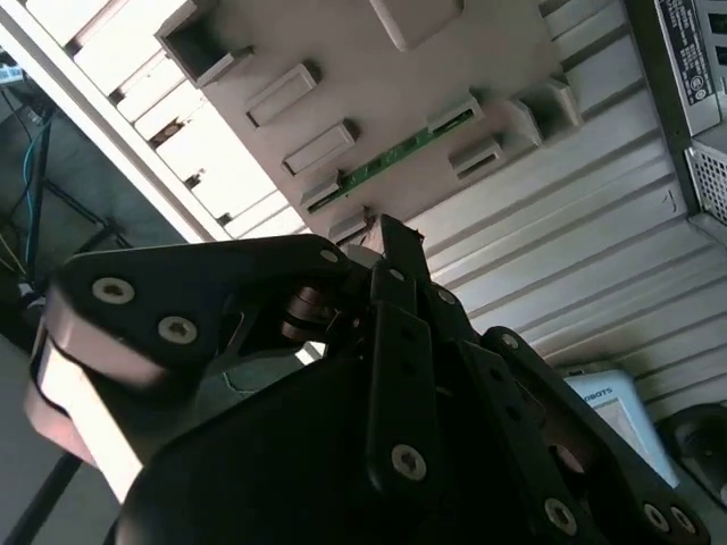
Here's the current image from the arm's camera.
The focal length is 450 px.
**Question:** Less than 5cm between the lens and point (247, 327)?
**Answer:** no

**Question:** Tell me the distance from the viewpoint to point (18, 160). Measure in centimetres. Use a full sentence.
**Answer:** The estimated depth of point (18, 160) from the camera is 119.9cm.

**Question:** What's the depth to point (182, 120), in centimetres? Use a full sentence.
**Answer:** The distance from the camera to point (182, 120) is 33.9cm.

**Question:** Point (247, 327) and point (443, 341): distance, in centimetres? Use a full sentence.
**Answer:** Between point (247, 327) and point (443, 341), the distance is 4.7cm.

